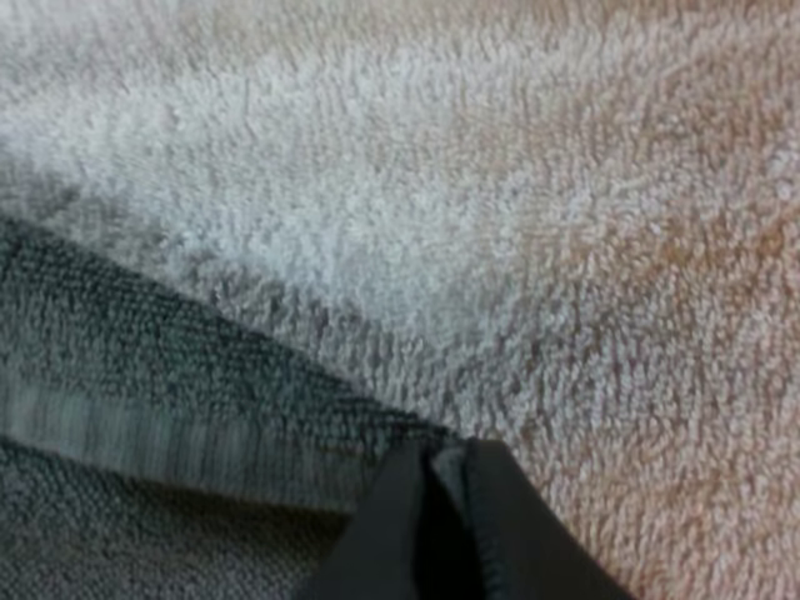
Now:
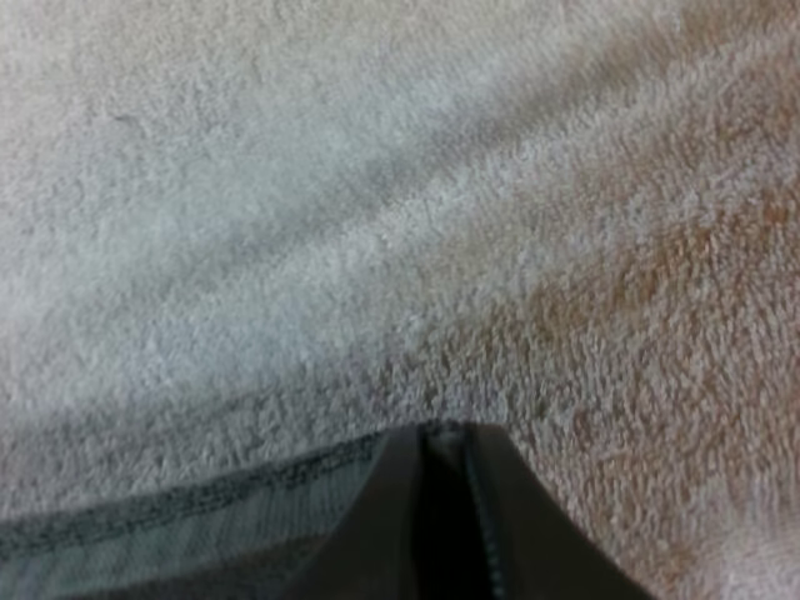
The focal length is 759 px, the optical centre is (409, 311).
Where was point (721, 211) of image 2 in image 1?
[613, 229]
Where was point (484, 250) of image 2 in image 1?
[307, 177]
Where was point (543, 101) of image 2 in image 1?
[441, 3]
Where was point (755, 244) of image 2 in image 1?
[638, 282]
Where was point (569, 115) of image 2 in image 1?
[469, 34]
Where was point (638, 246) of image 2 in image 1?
[499, 239]
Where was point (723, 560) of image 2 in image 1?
out of view
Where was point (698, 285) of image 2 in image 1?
[554, 310]
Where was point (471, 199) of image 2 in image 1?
[309, 101]
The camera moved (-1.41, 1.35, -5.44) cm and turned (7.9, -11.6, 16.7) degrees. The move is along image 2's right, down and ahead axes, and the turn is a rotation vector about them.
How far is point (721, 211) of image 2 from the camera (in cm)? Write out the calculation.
Same point in image 1: (613, 229)
Lens distortion: small
With the camera's turn undone = (613, 229) rotated by (-7.9, 11.6, -16.7) degrees = (764, 249)
Parallax in x = 764 − 721 = 43 px
Pixels from centre = 764 − 409 = 355 px
Depth = (focal length × move right − pixels from centre × move ahead) / parallax = (759 × (-1.41) − 355 × (-5.44)) / 43 = (-1070.19 − (-1931.2)) / 43 = 861.01 / 43 = 20.0 cm
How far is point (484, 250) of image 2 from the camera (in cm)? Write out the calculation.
Same point in image 1: (307, 177)
Lens distortion: small
With the camera's turn undone = (307, 177) rotated by (-7.9, 11.6, -16.7) degrees = (441, 295)
Parallax in y = 295 − 250 = 45 px
Pixels from centre = 295 − 311 = -16 px
Depth = (focal length × move down − pixels from centre × move ahead) / parallax = (759 × 1.35 − (-16) × (-5.44)) / 45 = (1024.65 − 87.04) / 45 = 937.61 / 45 = 20.8 cm
